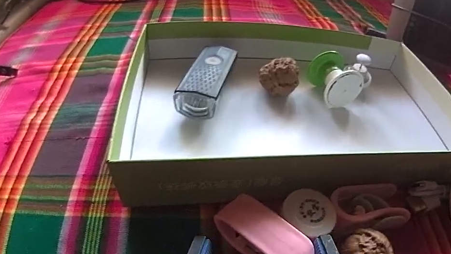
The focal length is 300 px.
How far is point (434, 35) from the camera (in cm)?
26.9
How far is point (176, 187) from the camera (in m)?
0.130
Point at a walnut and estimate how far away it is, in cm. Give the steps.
Position in the image: (280, 75)
Edge pixels: (258, 76), (298, 76)
Apparent span = 298 - 258 = 40 px
Actual span ≈ 2.8 cm
Distance = focal length · actual span / apparent span = 300 · 2.8 / 40 = 21.0 cm
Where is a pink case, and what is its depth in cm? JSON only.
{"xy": [247, 225], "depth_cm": 12.2}
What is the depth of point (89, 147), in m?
0.161
